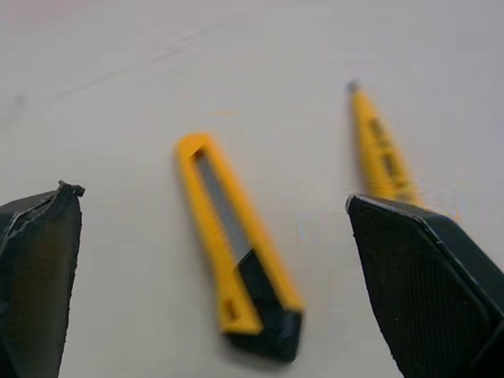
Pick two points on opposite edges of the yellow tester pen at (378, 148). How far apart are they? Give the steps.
True size ≈ 2.2 cm
Opposite edges: (358, 157), (394, 141)
Apparent size = √((394 − 358)² + (157 − 141)²) = 39 px
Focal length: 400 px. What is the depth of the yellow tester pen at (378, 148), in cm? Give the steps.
Distance = focal length × true size ÷ apparent size = 400 × 2.2 ÷ 39 = 22.6 cm
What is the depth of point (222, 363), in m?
0.17
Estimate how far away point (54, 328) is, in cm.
7.5
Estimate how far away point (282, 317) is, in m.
0.17
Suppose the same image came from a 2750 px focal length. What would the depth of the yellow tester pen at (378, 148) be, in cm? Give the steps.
Distance = focal length × true size ÷ apparent size = 2750 × 2.2 ÷ 39 = 155.1 cm
